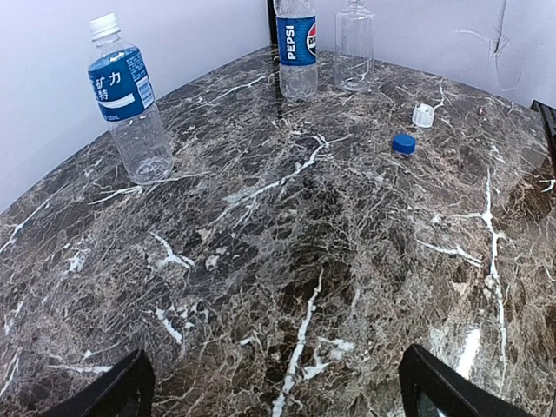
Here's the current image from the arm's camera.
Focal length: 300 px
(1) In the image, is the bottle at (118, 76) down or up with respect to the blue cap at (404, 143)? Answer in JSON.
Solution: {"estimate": "up"}
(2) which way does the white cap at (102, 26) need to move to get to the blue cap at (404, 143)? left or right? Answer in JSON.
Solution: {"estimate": "right"}
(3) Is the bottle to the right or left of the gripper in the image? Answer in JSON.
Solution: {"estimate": "left"}
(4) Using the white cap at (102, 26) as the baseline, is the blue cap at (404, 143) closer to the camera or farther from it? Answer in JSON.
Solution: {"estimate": "farther"}
